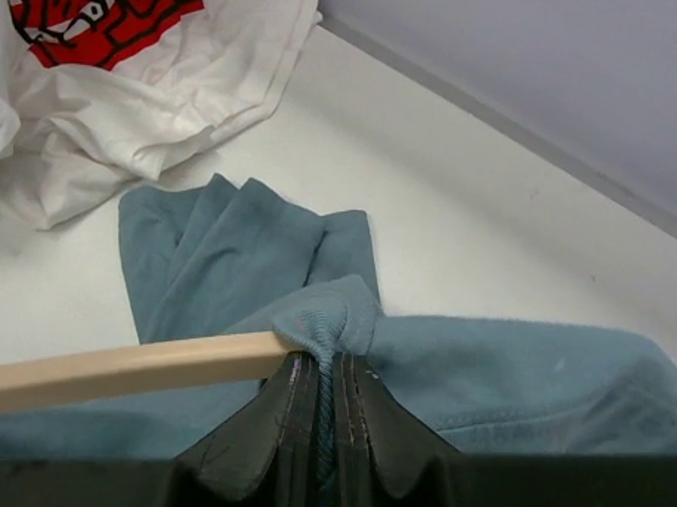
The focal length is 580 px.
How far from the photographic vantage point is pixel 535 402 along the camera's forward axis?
0.582ft

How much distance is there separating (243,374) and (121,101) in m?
0.478

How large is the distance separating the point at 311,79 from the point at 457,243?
0.812ft

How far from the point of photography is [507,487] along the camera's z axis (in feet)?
0.105

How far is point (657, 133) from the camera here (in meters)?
0.545

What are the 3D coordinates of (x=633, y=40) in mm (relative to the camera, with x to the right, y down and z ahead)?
(248, -179, 500)

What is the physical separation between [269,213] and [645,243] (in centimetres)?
36.3

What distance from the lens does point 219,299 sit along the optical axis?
0.491m

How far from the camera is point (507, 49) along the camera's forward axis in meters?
0.587

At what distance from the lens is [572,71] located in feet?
1.824

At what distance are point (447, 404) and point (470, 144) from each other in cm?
47.0

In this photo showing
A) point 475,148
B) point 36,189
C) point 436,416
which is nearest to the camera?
point 436,416

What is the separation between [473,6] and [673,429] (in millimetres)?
494

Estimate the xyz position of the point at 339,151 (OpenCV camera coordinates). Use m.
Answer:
(0.000, -0.104, 0.602)

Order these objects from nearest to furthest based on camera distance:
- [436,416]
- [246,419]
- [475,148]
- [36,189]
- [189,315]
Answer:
1. [246,419]
2. [436,416]
3. [189,315]
4. [36,189]
5. [475,148]

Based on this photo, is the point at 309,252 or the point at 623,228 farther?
the point at 623,228

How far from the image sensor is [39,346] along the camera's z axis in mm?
490

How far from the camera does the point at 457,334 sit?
189 millimetres

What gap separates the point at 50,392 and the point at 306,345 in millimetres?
66

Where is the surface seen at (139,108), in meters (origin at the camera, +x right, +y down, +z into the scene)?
(-0.189, -0.137, 0.556)

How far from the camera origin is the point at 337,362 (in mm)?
130

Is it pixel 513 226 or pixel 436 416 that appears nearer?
pixel 436 416

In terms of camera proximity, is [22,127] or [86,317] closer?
[86,317]
